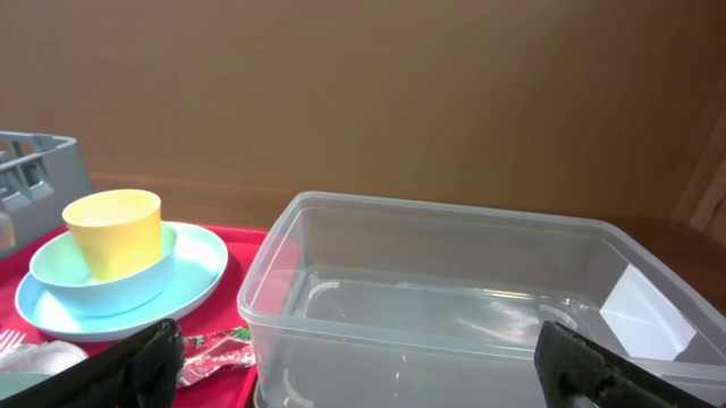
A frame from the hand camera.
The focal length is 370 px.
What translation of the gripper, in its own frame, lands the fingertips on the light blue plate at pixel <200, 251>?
left by 0.185 metres / down by 0.155 metres / forward by 0.287 metres
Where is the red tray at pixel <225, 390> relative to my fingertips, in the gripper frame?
left by 0.100 metres / down by 0.168 metres / forward by 0.116 metres
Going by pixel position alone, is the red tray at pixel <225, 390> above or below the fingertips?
below
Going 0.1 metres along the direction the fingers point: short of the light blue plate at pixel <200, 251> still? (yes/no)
yes
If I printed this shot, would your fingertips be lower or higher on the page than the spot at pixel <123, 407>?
higher
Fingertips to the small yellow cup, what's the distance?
0.307 metres
